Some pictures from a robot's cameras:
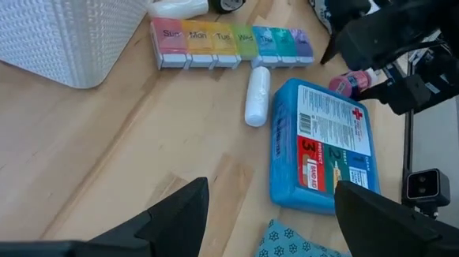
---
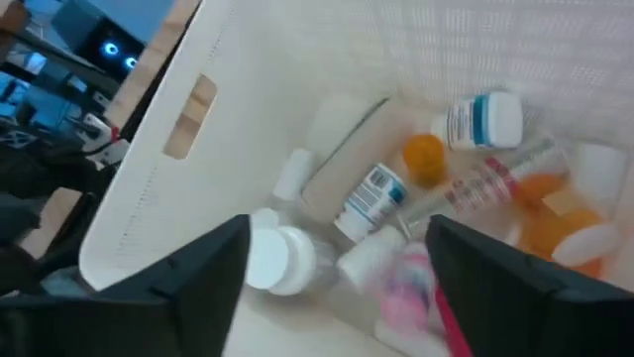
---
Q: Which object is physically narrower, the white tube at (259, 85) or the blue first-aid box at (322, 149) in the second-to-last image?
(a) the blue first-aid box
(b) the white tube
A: b
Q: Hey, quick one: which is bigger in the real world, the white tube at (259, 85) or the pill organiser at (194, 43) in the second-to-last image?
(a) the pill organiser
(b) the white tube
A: a
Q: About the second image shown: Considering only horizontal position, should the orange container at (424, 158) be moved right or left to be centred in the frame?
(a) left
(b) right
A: a
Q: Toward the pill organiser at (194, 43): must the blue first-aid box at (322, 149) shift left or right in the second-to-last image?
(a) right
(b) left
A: b
